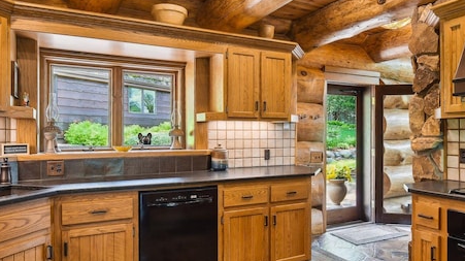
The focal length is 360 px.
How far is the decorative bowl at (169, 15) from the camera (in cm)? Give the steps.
Edges: (151, 10), (187, 16)
Physical span ≈ 32.1 cm
Span in the image = √((187 - 151)² + (16 - 10)²) = 36 px
Distance = focal length · physical span / span in the image = 360 · 32.1 / 36 = 321.0 cm
